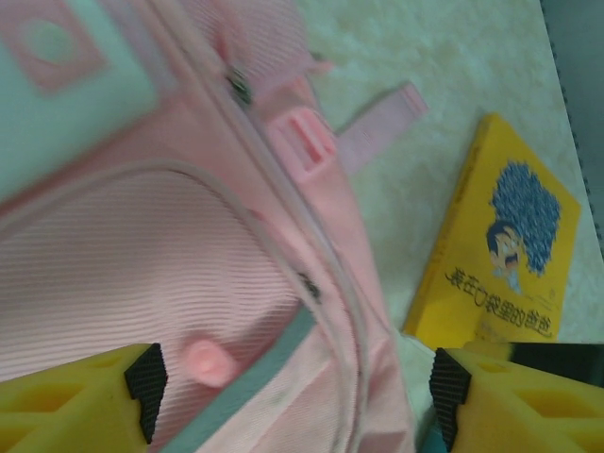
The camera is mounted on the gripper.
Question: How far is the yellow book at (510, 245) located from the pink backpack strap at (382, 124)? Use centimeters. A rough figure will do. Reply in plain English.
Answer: Best guess: 15 cm.

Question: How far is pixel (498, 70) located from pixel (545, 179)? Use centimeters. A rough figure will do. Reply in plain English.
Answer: Best guess: 11 cm.

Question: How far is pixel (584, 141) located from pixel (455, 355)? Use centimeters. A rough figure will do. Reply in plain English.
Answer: Best guess: 47 cm.

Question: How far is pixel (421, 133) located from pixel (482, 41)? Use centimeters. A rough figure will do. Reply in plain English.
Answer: Best guess: 14 cm.

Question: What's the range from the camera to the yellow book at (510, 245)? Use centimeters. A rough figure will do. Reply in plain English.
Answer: It's roughly 31 cm from the lens.

